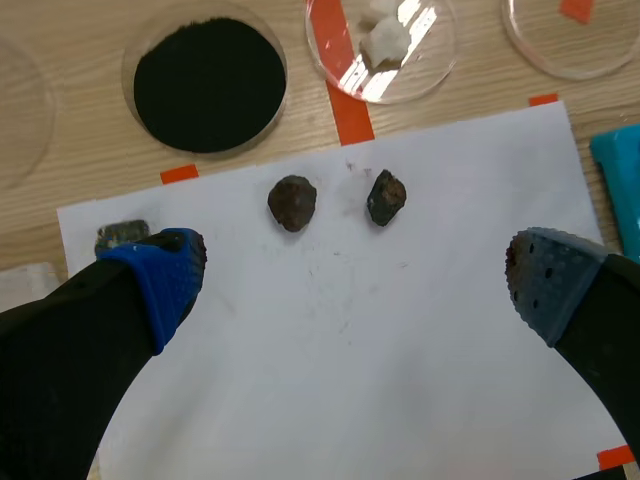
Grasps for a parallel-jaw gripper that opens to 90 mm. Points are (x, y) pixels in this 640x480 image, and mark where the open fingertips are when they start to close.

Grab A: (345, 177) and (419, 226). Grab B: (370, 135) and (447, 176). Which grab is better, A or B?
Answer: A

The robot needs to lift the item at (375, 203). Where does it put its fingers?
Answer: [[350, 186], [415, 218]]

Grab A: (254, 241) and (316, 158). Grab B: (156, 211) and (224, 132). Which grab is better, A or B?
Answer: A

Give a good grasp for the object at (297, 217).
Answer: [[249, 208], [337, 199]]

